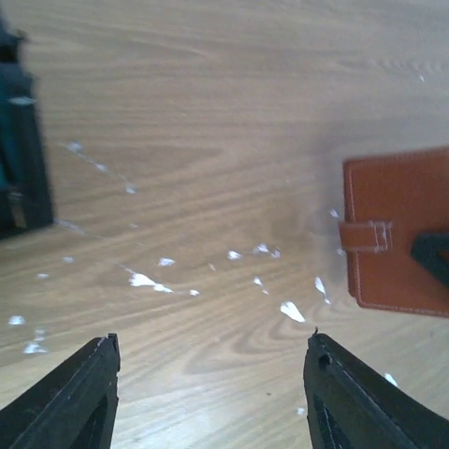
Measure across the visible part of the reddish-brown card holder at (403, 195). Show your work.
Actual size ≈ 10.2 cm
Opposite edges: (405, 152), (405, 311)
Apparent size = 311 − 152 = 159 px
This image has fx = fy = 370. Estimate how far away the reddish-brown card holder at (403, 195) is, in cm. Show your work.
Depth = focal length × actual size / apparent size = 370 × 10.2 / 159 = 23.7 cm
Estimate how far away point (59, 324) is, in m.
0.192
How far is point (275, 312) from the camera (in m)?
0.260
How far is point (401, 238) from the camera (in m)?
0.234
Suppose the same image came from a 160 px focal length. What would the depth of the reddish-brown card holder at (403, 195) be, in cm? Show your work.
Depth = focal length × actual size / apparent size = 160 × 10.2 / 159 = 10.3 cm
